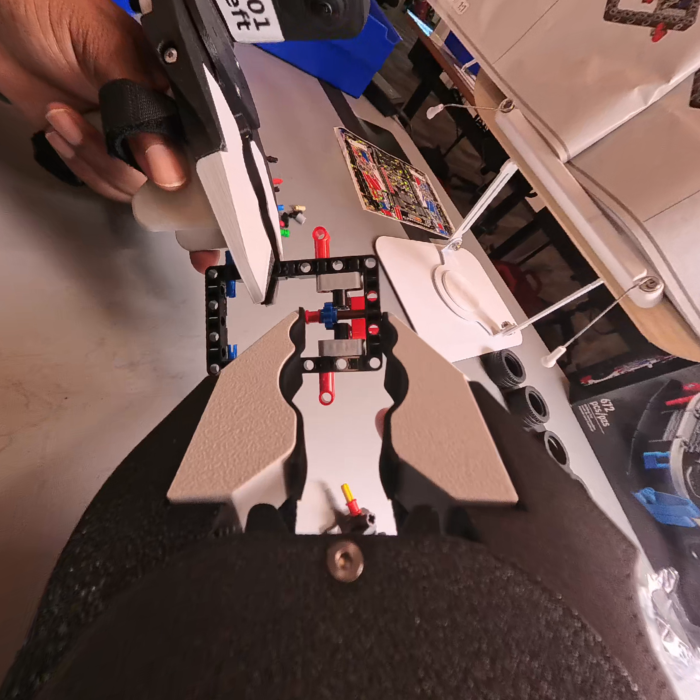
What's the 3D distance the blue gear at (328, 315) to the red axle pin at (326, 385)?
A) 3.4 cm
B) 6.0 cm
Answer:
A) 3.4 cm
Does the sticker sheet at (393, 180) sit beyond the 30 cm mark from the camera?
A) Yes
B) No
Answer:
A) Yes
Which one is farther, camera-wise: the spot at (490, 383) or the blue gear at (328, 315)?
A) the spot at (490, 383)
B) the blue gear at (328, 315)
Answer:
A) the spot at (490, 383)
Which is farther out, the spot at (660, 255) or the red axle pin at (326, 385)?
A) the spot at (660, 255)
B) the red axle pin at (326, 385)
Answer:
A) the spot at (660, 255)
